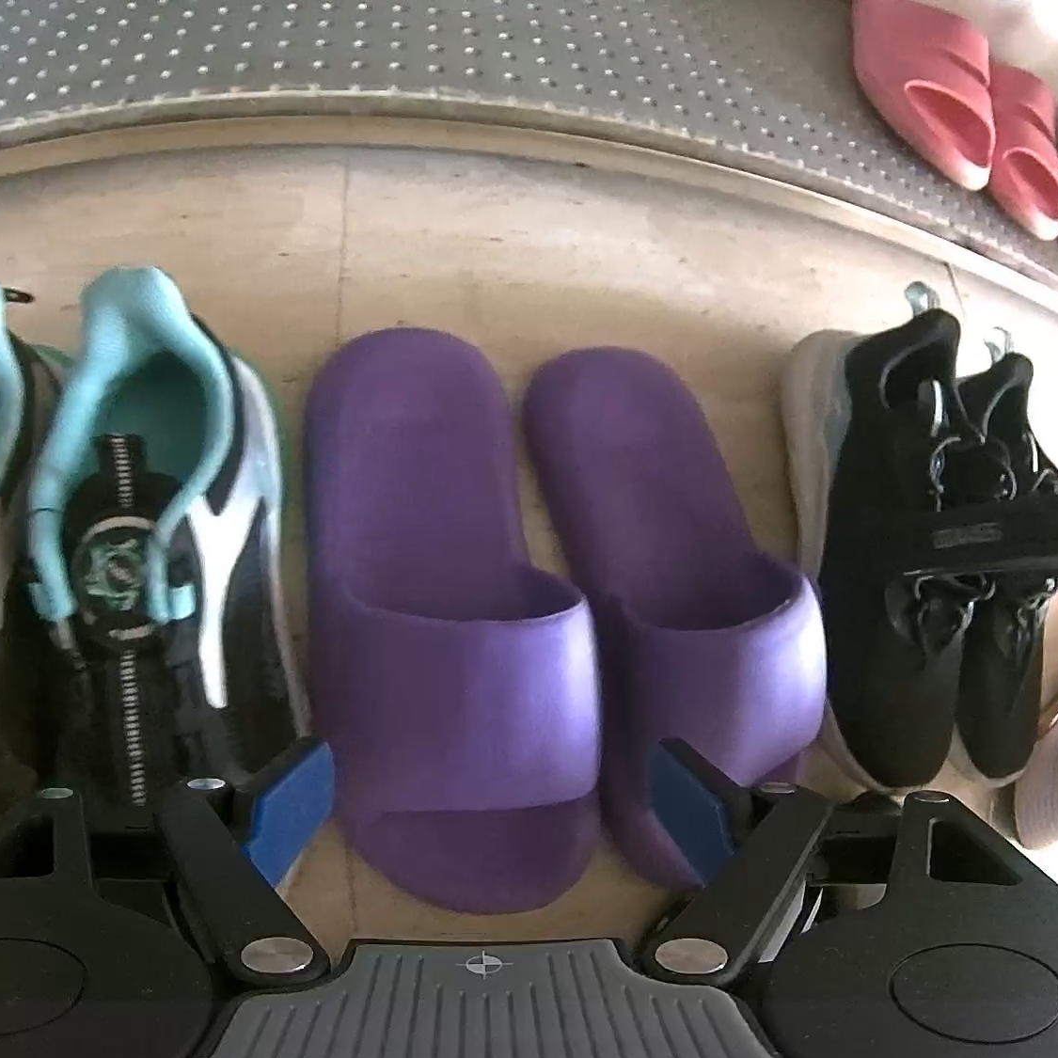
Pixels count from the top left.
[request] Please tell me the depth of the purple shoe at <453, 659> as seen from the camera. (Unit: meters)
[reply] 0.227 meters
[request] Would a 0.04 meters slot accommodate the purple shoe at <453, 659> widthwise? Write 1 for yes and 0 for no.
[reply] 0
